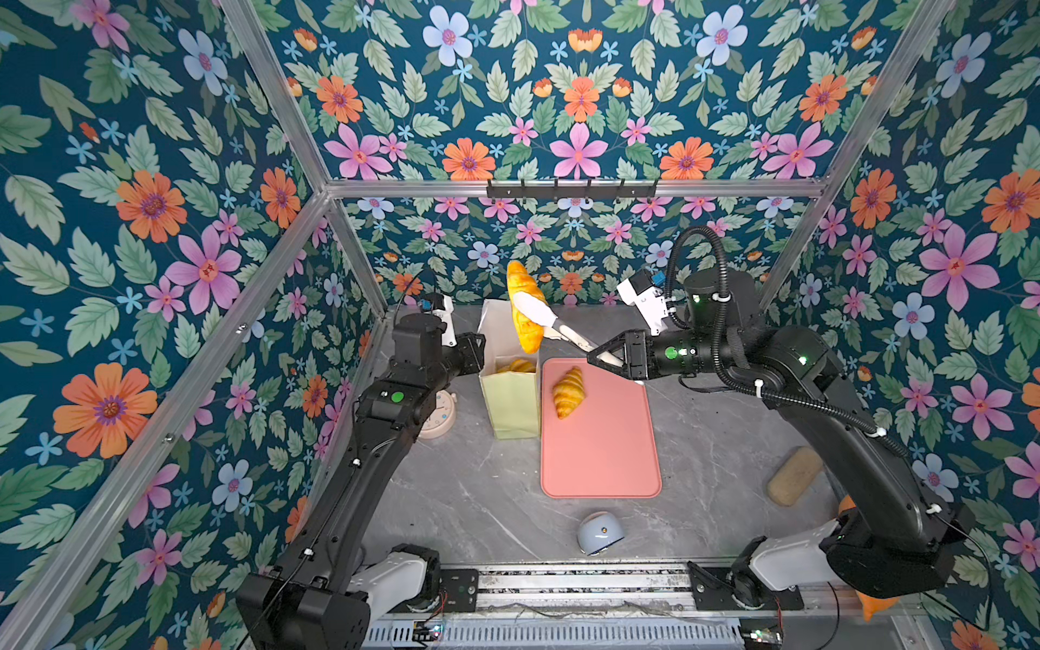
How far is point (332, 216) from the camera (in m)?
0.993
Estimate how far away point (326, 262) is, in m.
1.011
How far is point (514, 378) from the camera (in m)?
0.763
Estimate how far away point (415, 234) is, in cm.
106.4
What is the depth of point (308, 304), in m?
0.932
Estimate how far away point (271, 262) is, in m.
0.772
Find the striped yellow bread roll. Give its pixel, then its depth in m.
(519, 365), 0.949 m
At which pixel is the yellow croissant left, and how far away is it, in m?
(569, 390), 0.985 m
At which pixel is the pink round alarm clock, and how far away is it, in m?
(439, 424), 0.951 m
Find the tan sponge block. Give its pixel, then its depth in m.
(783, 487), 0.864 m
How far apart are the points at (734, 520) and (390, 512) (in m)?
0.738
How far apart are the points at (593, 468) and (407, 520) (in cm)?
42.1
